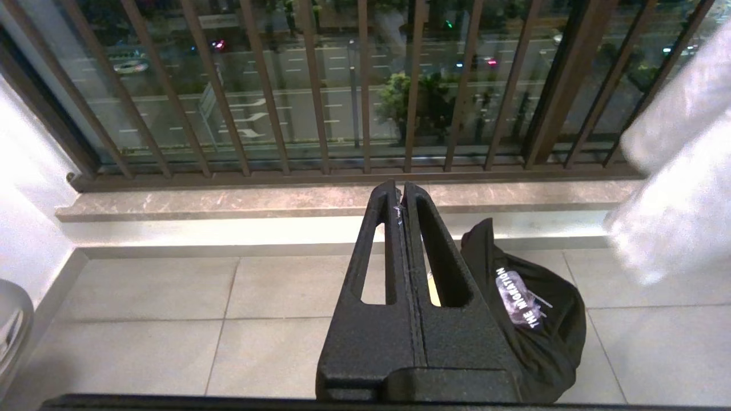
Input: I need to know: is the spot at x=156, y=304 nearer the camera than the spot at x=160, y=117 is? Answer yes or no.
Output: No.
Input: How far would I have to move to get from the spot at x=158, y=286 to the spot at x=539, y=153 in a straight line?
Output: ~134 cm.
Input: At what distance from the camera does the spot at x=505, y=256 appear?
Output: ~94 cm.
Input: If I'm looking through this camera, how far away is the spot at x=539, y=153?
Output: ~114 cm.
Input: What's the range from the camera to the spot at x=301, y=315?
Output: ~121 cm.
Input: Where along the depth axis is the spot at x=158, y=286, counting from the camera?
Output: ~129 cm.
